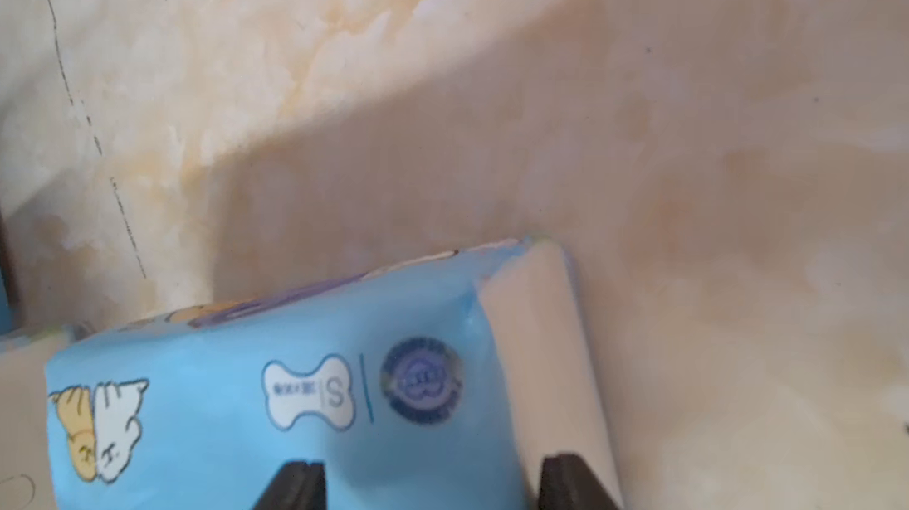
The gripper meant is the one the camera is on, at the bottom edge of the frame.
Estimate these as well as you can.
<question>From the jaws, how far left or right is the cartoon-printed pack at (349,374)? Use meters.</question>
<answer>About 0.015 metres to the left, I think.</answer>
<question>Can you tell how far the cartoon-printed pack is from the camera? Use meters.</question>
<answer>Depth: 0.103 metres.</answer>
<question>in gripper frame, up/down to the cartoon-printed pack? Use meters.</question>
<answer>Roughly 0.012 metres up.</answer>
